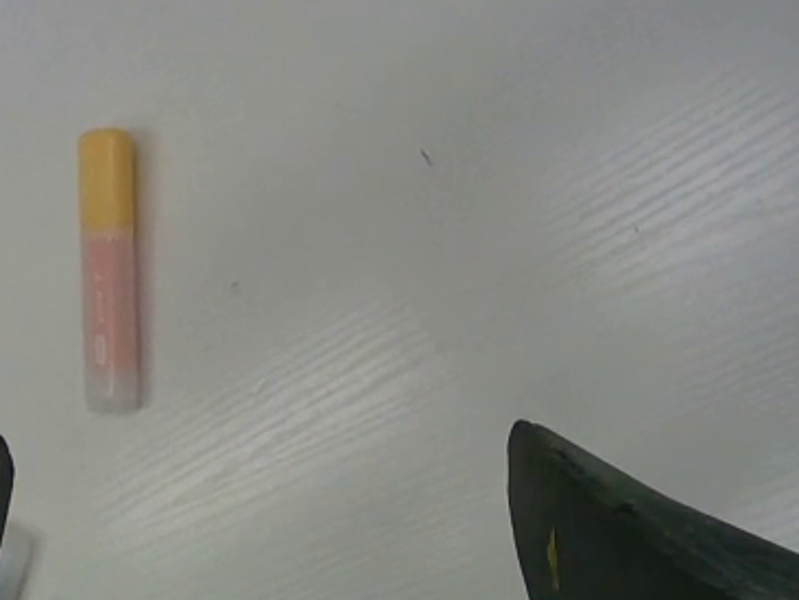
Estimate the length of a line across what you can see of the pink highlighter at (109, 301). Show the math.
True size ~ 11.6 cm
Opposite edges: (106, 129), (112, 411)
Size in the image = sqrt((112 - 106)**2 + (411 - 129)**2) = 282 px
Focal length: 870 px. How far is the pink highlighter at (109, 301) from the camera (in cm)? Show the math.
Distance from the camera = focal length * true size / size in the image = 870 * 11.6 / 282 = 35.8 cm
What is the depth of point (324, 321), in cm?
33.3
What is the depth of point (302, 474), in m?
0.336
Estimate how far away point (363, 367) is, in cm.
32.7
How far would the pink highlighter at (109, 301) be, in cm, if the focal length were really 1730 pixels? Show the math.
Distance from the camera = focal length * true size / size in the image = 1730 * 11.6 / 282 = 71.2 cm
